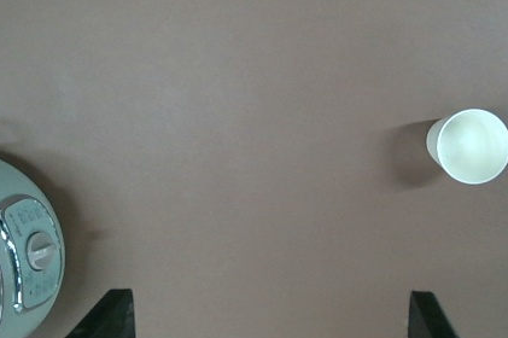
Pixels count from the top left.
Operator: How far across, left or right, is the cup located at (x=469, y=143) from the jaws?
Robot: right: 21.1 cm
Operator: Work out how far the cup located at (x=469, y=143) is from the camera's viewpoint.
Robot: approx. 55.6 cm
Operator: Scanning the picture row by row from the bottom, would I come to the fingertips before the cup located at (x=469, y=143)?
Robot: yes
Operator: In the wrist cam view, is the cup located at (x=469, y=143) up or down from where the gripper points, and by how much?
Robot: up: 2.3 cm
